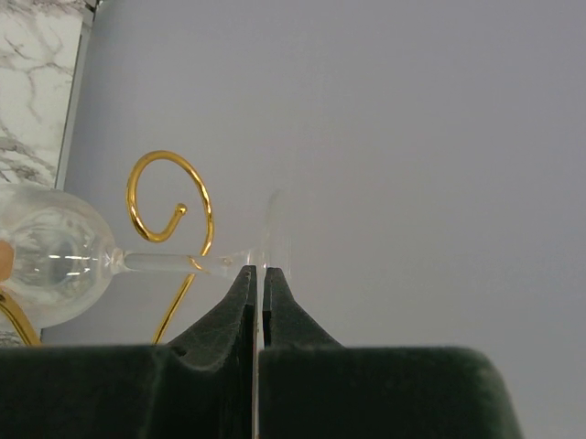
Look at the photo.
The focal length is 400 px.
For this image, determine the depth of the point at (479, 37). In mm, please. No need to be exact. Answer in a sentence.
The depth is 356 millimetres.
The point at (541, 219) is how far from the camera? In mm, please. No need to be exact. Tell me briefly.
Estimated at 315 millimetres.
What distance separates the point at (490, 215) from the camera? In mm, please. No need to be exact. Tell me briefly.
Approximately 330 millimetres.
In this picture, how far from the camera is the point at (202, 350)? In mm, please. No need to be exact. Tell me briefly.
Around 72 millimetres.
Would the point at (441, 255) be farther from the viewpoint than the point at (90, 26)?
No
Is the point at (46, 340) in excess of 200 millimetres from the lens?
Yes
